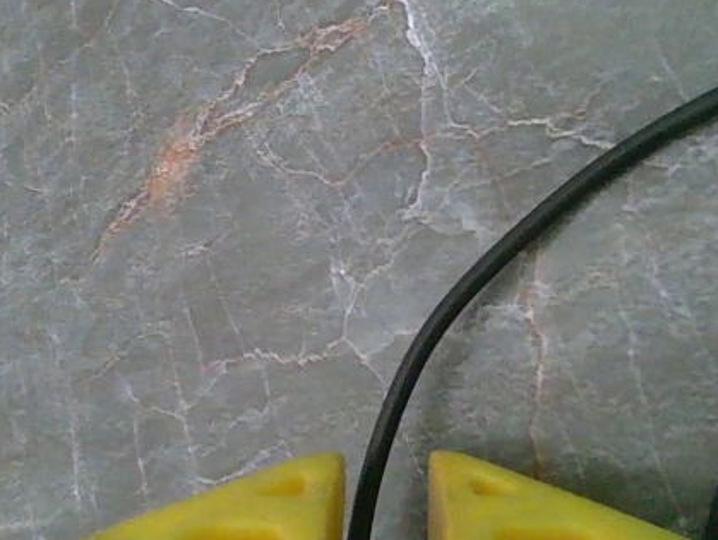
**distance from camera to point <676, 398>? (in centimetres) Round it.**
8 centimetres

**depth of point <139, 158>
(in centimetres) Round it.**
15 centimetres

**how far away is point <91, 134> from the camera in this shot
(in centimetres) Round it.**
16 centimetres

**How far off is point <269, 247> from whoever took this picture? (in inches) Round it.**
5 inches

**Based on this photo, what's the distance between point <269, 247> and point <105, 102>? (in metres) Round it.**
0.07 metres

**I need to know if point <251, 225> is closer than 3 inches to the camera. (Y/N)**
N

